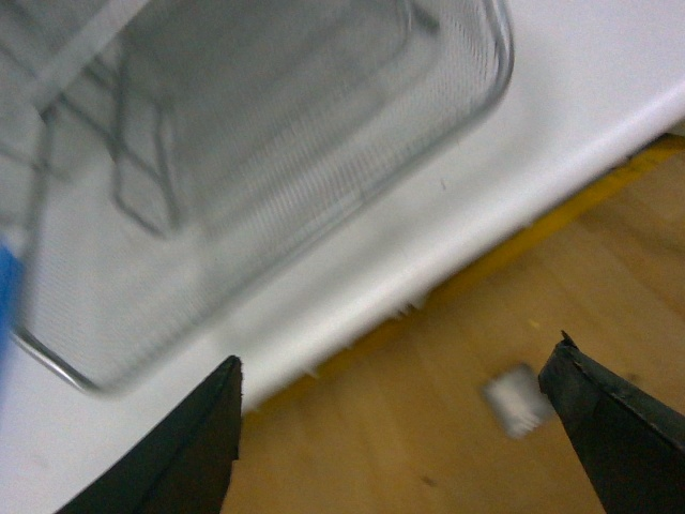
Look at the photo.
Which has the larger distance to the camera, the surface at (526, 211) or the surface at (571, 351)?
Probably the surface at (526, 211).

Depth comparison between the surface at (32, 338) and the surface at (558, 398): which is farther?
The more distant is the surface at (32, 338).

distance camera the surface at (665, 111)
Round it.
The surface at (665, 111) sits about 8 inches away.

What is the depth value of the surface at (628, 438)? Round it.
3 inches.

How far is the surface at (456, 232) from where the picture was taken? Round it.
I'd say 9 inches.

